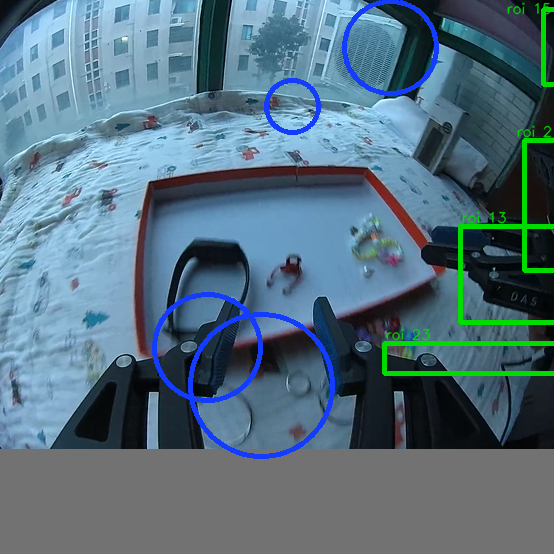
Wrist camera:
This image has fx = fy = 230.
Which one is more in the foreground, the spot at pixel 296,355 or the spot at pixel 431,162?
the spot at pixel 296,355
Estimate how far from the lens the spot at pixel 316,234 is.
about 24.6 cm
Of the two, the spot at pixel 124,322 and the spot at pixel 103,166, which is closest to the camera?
the spot at pixel 124,322
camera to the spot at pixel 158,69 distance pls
about 33.6 cm
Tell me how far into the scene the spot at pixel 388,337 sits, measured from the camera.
about 17.0 cm
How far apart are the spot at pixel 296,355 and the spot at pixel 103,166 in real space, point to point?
about 37.5 cm
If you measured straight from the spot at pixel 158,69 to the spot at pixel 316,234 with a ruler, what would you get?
about 44.8 cm
